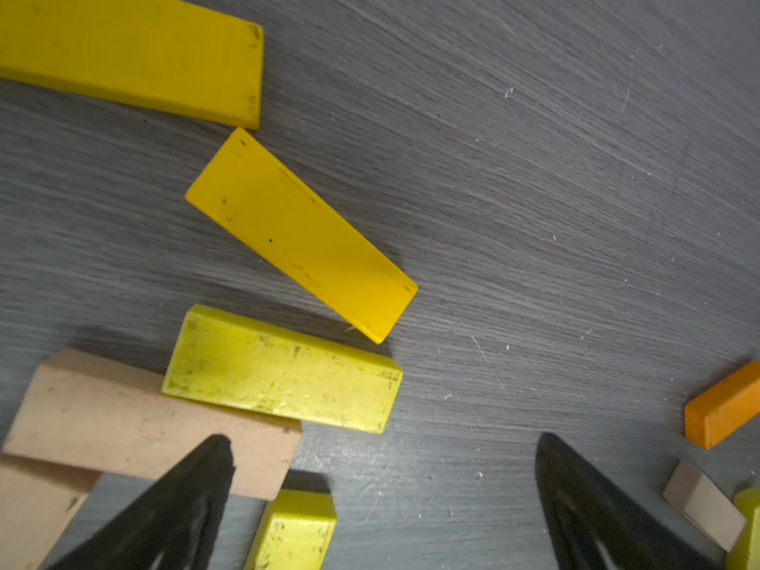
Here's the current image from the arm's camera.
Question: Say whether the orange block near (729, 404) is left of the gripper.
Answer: no

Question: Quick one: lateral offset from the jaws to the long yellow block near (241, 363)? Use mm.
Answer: left: 50

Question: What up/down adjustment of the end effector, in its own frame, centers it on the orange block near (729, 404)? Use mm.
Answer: down: 95

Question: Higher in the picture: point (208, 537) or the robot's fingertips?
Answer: the robot's fingertips

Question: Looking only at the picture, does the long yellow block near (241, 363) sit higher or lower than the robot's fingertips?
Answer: higher

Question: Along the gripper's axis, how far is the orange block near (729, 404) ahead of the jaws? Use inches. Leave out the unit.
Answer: 4.0

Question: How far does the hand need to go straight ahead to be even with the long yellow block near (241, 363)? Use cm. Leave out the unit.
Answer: 3.0

